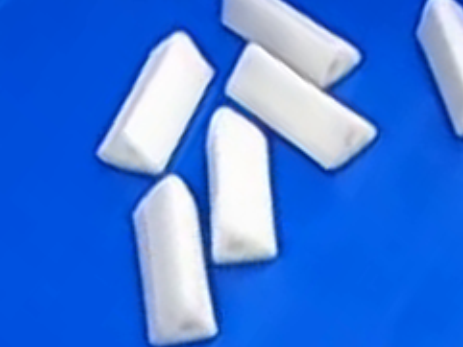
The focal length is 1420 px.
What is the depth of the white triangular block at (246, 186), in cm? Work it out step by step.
Opposite edges: (230, 108), (242, 265)
True size ≈ 4.5 cm
Apparent size = √((242 - 230)² + (265 - 108)²) = 157 px
Depth = focal length × true size / apparent size = 1420 × 4.5 / 157 = 40.7 cm
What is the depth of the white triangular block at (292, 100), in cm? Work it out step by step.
Opposite edges: (235, 65), (361, 153)
True size ≈ 4.6 cm
Apparent size = √((361 - 235)² + (153 - 65)²) = 154 px
Depth = focal length × true size / apparent size = 1420 × 4.6 / 154 = 42.4 cm
